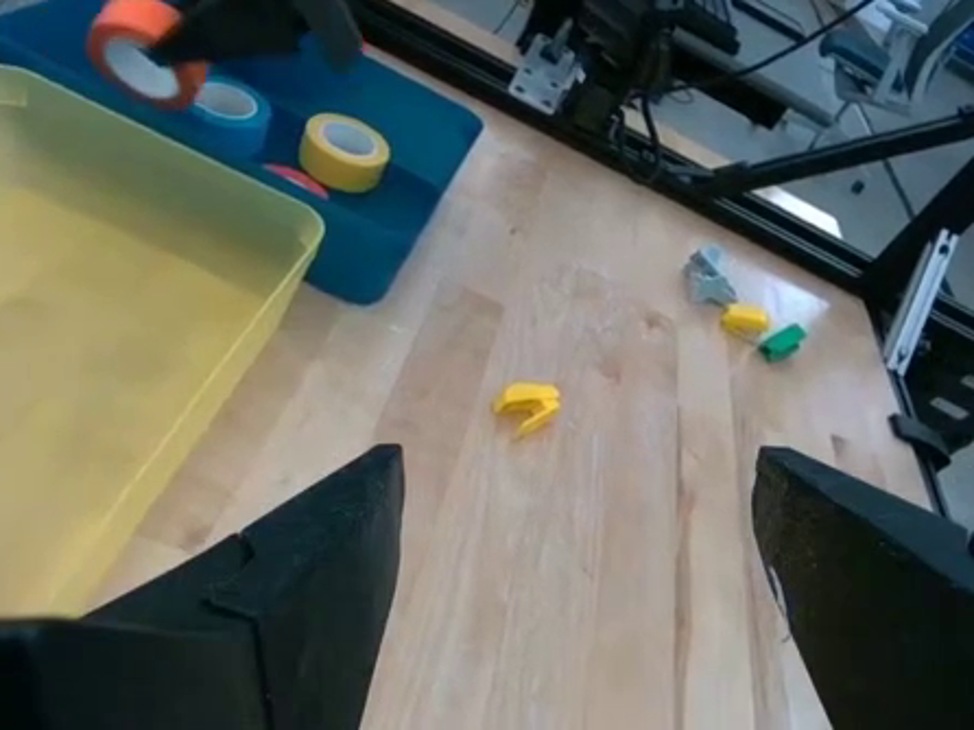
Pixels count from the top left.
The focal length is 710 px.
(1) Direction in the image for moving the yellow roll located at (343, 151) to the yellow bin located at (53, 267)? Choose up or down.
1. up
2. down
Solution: 2. down
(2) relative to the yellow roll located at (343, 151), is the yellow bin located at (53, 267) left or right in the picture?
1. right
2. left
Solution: 2. left
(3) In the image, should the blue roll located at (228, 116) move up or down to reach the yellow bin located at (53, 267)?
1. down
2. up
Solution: 1. down
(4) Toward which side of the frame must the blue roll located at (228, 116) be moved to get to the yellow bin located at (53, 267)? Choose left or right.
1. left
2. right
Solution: 1. left
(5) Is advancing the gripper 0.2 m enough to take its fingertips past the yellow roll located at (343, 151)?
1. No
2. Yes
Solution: 1. No
